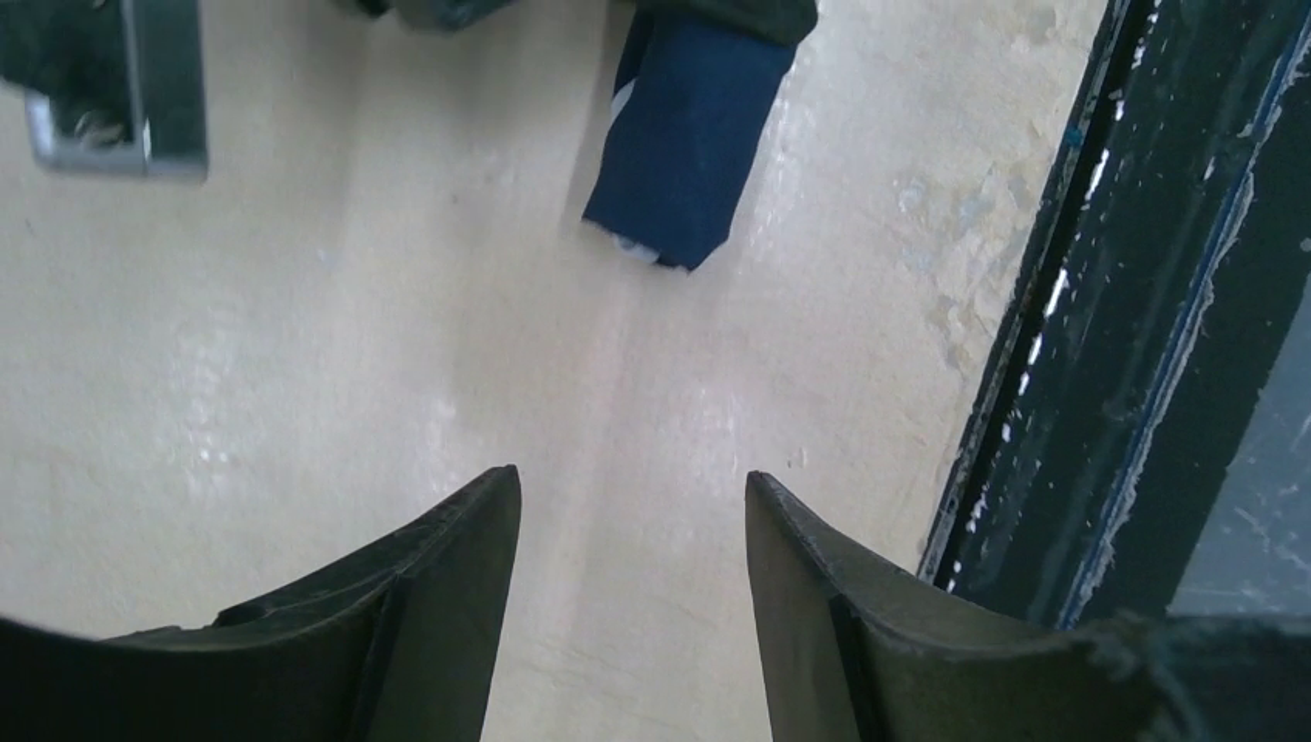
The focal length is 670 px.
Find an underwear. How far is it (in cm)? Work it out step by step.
Pixel: (688, 139)
Opposite edges: (613, 118), (752, 164)
Size in pixels = √((752 − 613)² + (164 − 118)²) = 146 px
Real size ≈ 4.3 cm
Depth = focal length × real size ÷ size in pixels = 670 × 4.3 ÷ 146 = 19.7 cm
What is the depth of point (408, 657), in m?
0.082
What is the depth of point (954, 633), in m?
0.064
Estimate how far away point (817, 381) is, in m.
0.247
